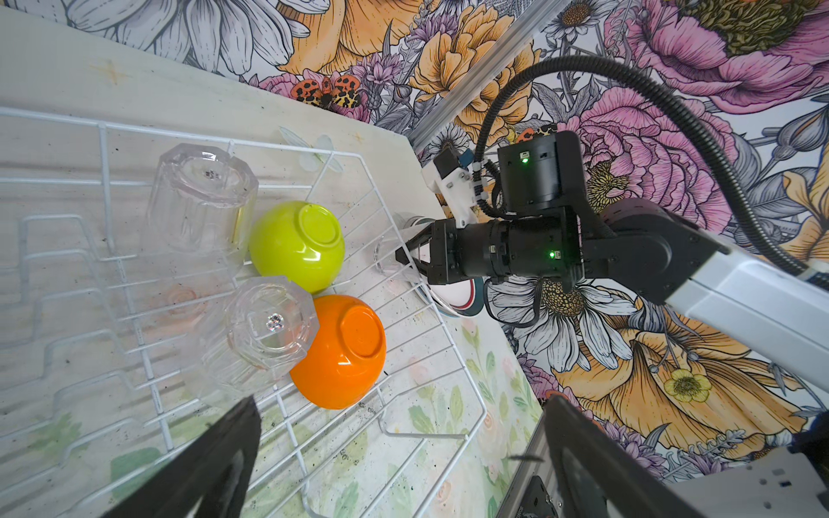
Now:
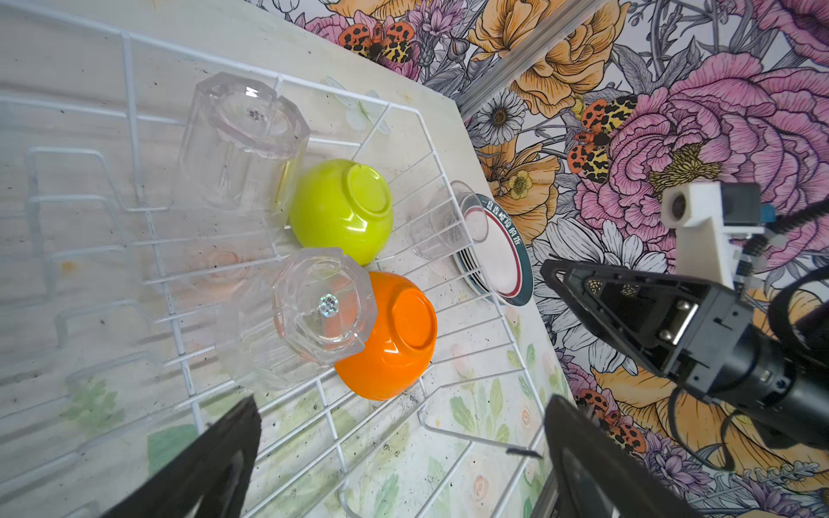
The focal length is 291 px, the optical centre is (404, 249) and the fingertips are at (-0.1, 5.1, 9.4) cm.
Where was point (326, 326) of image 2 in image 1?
[273, 340]
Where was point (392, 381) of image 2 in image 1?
[347, 390]
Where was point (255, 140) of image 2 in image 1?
[210, 196]
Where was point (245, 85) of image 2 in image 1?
[202, 151]
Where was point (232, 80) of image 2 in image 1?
[191, 148]
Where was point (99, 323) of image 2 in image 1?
[65, 362]
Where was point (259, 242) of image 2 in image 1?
[220, 278]
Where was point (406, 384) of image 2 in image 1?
[360, 392]
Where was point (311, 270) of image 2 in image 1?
[259, 295]
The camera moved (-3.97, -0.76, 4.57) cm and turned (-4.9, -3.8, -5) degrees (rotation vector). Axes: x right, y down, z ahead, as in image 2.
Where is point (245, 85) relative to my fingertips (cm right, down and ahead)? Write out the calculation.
Same point in image 1: (202, 151)
Lens distortion: small, but non-square pixels can throw off triangulation
Estimated depth: about 19.1 cm
Right of the camera: about -10.4 cm
Down from the camera: about -10.0 cm
From the fingertips = (right, down, depth) - fingertips = (-10.4, -10.0, 19.1) - (-0.1, 5.1, 9.4) = (-10.3, -15.1, 9.7) cm
If I closed now, would that point be between the fingertips? no
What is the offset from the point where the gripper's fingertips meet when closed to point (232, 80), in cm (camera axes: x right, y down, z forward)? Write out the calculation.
Same point in image 1: (191, 148)
Lens distortion: small, but non-square pixels can throw off triangulation
Estimated depth: about 18.6 cm
Right of the camera: about -10.9 cm
Down from the camera: about -10.1 cm
From the fingertips = (right, down, depth) - fingertips = (-10.9, -10.1, 18.6) - (-0.1, 5.1, 9.4) = (-10.8, -15.2, 9.2) cm
If I closed now, would that point be between the fingertips? no
